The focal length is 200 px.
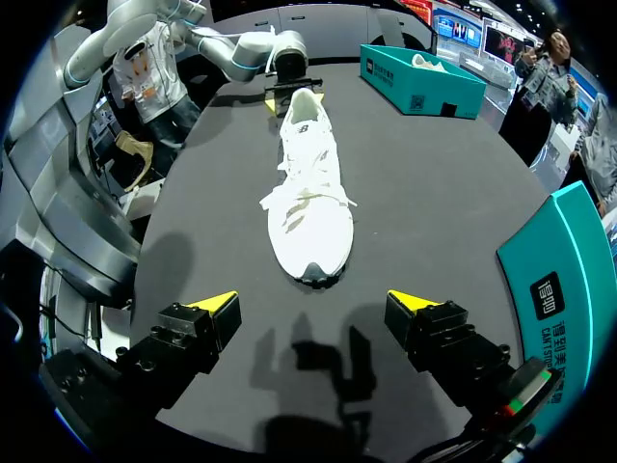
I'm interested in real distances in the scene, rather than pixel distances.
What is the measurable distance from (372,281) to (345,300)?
0.04 metres

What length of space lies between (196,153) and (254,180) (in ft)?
0.76

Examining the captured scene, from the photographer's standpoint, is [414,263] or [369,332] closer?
[369,332]

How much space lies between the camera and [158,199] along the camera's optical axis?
36.4cm

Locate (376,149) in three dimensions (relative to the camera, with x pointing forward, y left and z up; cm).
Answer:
(36.7, -12.4, 14.0)

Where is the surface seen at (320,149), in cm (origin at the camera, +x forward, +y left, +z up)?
(24.3, -1.0, 8.9)

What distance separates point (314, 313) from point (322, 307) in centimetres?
1.2

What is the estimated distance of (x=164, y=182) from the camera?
395 millimetres

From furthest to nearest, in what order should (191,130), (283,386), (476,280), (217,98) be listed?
1. (217,98)
2. (191,130)
3. (476,280)
4. (283,386)

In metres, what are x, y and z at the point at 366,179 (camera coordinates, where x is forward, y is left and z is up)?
(0.325, -0.089, 0.070)

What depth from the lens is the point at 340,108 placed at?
0.48 m

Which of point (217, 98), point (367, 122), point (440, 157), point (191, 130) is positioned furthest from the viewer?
point (217, 98)

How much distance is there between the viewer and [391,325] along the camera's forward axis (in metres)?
0.10

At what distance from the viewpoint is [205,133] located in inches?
19.41

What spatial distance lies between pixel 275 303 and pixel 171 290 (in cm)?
17.1

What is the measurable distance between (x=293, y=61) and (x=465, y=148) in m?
0.44

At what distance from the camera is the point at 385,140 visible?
385 mm

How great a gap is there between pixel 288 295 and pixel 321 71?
0.89 m

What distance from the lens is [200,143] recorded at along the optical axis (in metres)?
0.47

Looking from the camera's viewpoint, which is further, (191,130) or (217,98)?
(217,98)

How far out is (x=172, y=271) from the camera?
262 mm

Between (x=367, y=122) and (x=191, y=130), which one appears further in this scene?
(x=191, y=130)

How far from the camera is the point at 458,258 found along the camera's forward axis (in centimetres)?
23.0
